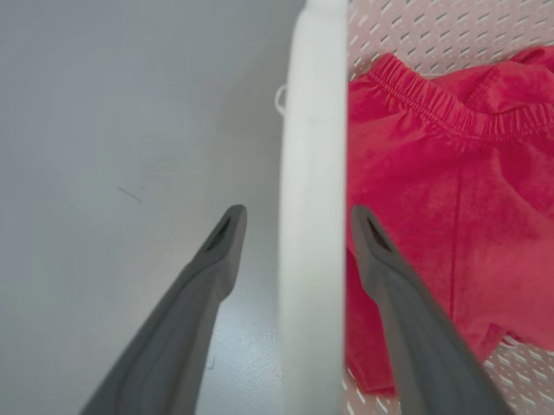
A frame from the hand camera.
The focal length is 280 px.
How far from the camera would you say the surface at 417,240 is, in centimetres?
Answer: 11.9 centimetres.
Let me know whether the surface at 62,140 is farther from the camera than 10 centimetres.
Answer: Yep.
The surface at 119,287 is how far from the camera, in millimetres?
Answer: 192 millimetres.
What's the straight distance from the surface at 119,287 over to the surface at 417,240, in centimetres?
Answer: 18.6 centimetres.
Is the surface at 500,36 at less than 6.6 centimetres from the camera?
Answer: Nope.
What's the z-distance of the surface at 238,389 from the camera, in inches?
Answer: 8.1 inches.
